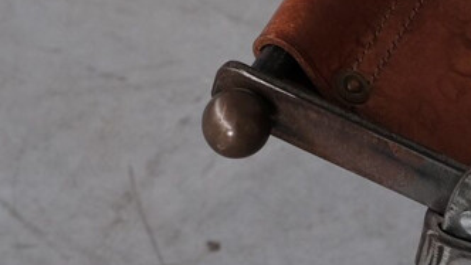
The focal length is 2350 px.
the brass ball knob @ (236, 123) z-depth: 1059 mm
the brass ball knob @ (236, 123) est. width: 32 mm
